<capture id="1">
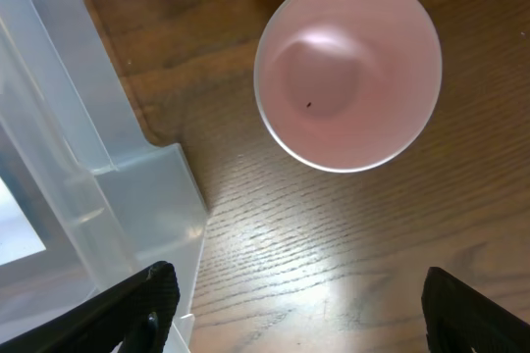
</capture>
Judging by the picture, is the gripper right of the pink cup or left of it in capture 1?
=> left
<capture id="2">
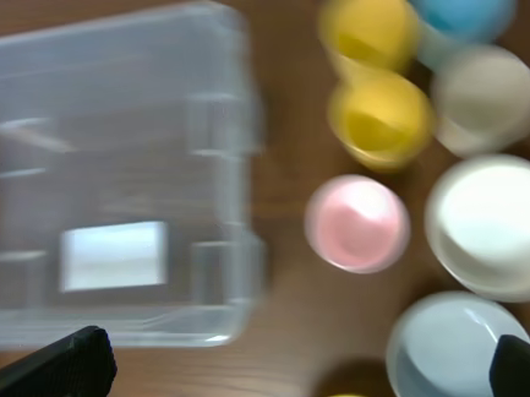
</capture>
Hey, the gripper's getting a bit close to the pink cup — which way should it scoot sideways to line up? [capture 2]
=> right
